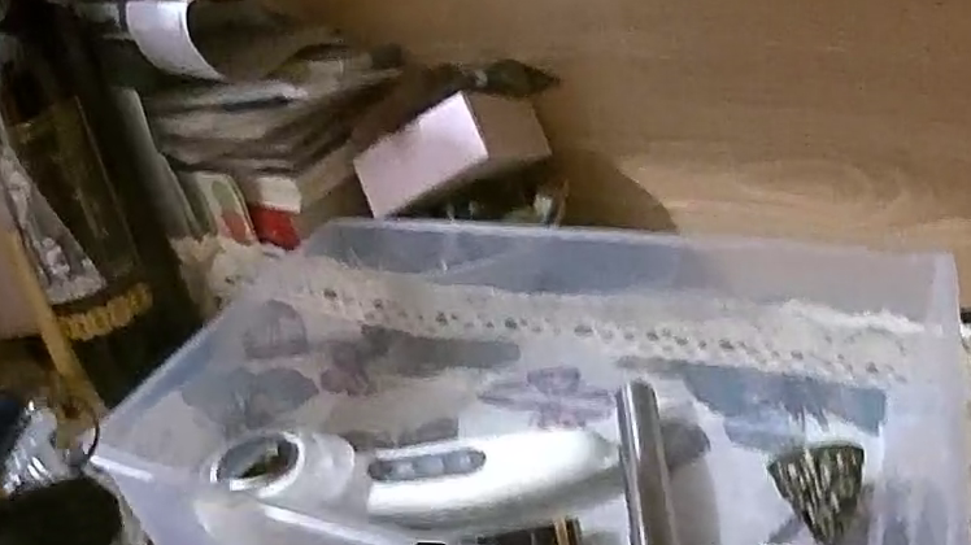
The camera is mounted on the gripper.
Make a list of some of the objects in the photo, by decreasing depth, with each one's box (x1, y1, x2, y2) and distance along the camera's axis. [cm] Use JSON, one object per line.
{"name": "small white box", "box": [354, 92, 552, 218], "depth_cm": 35.0}
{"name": "white handheld device", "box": [209, 428, 619, 532], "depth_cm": 27.2}

